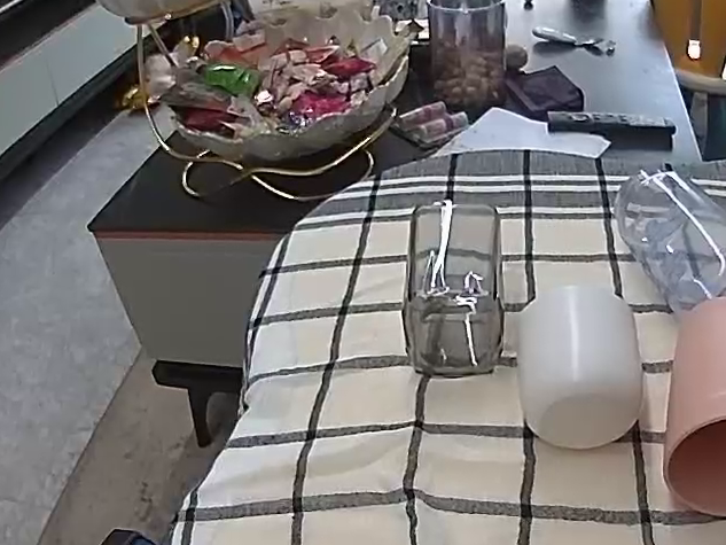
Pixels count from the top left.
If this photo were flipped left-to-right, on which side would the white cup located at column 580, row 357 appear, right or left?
Left.

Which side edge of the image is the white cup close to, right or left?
Right.

